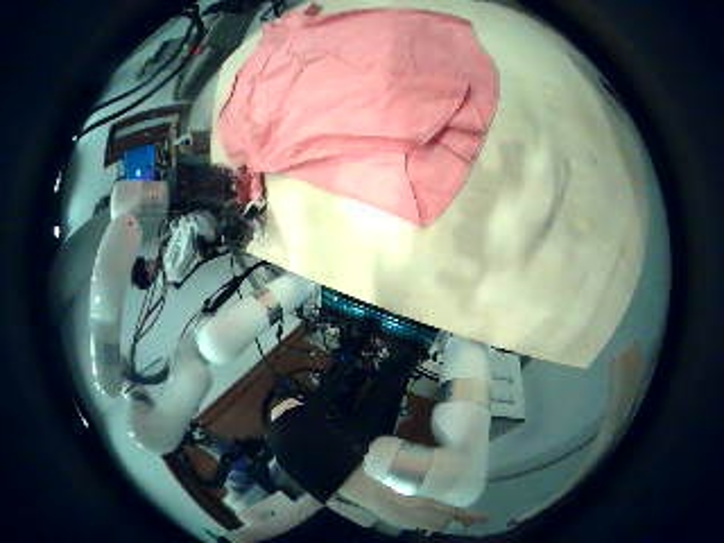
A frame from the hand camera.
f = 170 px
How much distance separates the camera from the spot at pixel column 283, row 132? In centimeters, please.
~25cm
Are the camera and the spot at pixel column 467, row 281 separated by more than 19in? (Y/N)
N
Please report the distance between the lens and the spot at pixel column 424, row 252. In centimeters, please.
~25cm
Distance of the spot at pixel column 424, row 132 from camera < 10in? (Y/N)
Y
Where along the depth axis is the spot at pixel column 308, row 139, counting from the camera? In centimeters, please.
~22cm
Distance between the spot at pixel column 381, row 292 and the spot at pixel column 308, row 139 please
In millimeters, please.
~295mm
